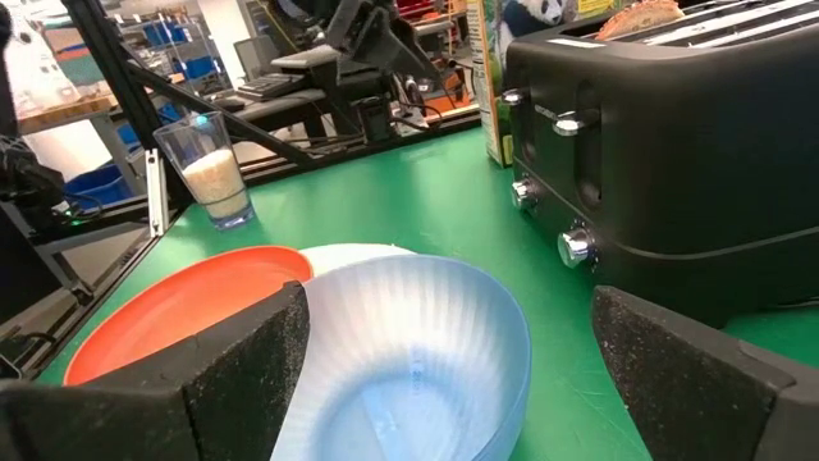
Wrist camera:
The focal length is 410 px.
the blue bowl at (411, 392) offset left or right	left 0.9 cm
Aim at the blue bowl at (411, 392) image vertical direction	down
